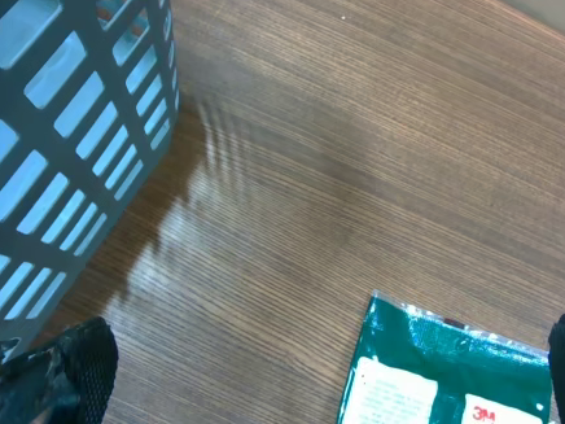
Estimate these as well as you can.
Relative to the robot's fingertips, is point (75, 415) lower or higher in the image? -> Lower
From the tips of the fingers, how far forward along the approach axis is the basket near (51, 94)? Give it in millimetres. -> About 74 millimetres
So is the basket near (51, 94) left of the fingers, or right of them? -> Left
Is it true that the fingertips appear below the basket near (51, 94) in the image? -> Yes
